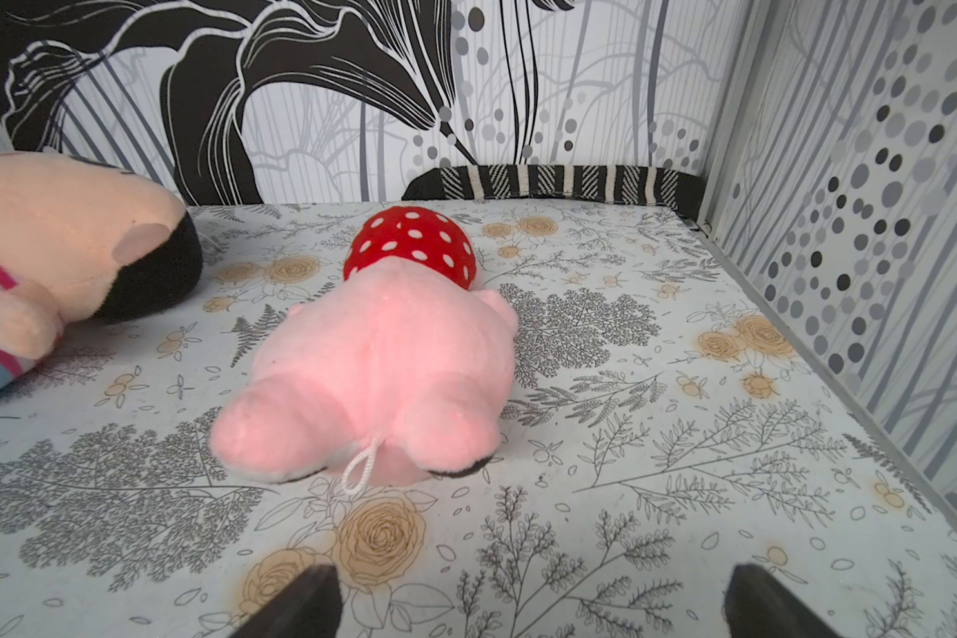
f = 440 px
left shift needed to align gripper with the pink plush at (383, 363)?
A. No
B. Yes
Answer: B
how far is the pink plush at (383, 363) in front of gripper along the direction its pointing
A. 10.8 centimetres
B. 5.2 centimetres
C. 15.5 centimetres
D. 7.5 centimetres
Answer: D
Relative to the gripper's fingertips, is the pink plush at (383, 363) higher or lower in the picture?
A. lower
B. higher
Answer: B
